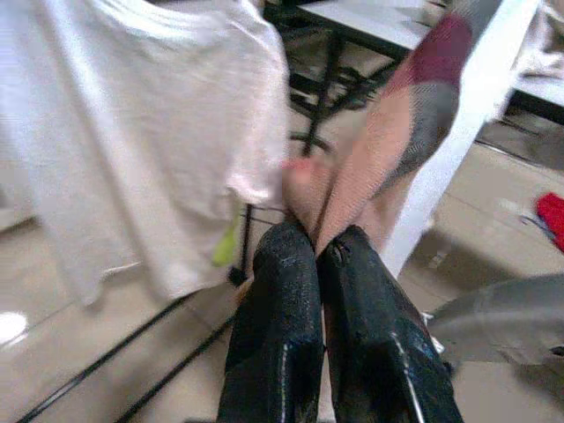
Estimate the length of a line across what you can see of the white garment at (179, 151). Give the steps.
Physical size ≈ 34.3 cm
Edges: (18, 151), (285, 151)
Size in the image = 285 - 18 = 267 px
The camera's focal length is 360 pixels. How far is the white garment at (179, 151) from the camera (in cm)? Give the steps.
Depth = focal length * physical size / size in the image = 360 * 34.3 / 267 = 46.2 cm
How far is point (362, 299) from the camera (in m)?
0.066
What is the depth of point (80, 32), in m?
0.391
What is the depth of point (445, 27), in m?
0.094
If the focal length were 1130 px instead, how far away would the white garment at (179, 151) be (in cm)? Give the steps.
Depth = focal length * physical size / size in the image = 1130 * 34.3 / 267 = 145.2 cm
